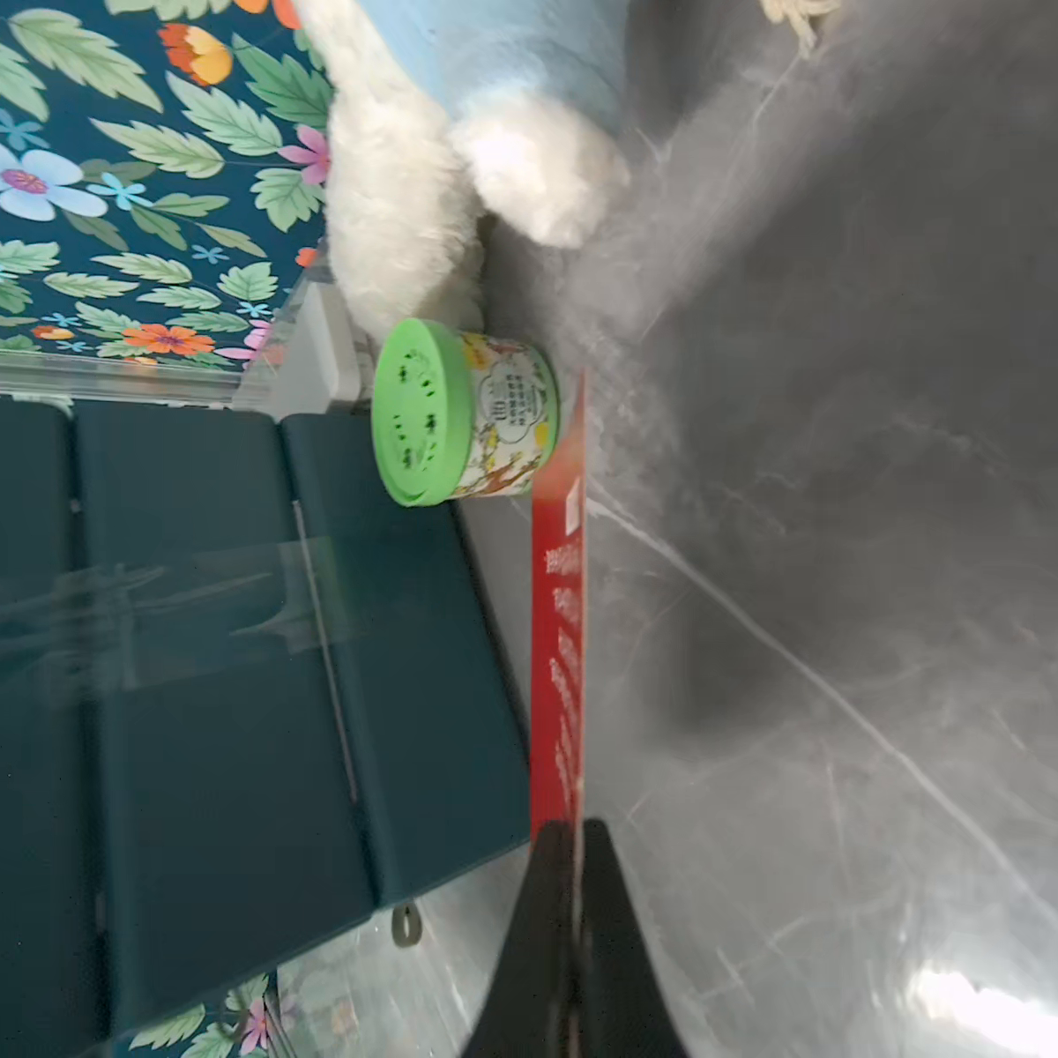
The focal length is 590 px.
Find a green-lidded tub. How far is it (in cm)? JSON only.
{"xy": [462, 394], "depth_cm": 21.1}
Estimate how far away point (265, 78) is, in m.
0.342
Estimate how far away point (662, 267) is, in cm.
19.4
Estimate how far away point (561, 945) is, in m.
0.070
